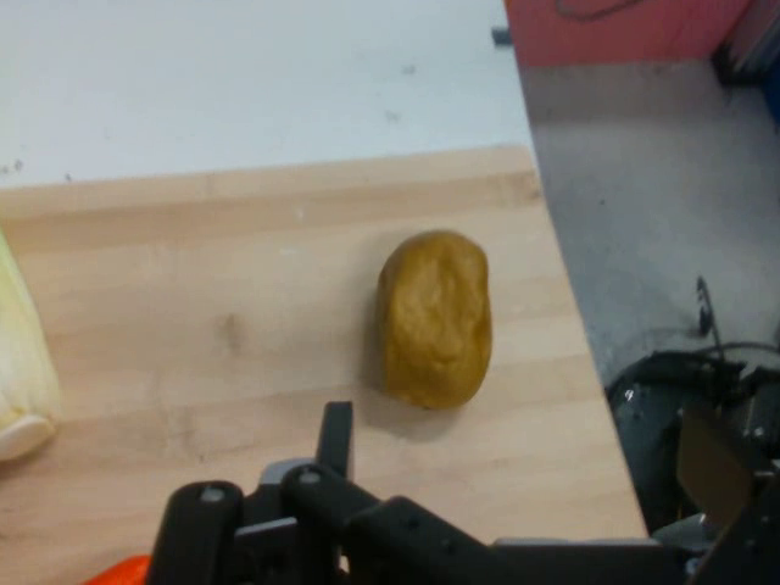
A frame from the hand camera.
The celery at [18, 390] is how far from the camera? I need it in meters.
It's roughly 0.33 m from the lens.
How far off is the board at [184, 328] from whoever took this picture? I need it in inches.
Approximately 15 in.
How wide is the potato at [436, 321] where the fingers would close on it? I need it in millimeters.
Just about 57 mm.
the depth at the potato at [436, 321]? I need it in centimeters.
About 35 cm from the camera.
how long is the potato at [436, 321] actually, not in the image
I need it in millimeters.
It's about 91 mm long.
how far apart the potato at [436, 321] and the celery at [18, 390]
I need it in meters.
Roughly 0.19 m.
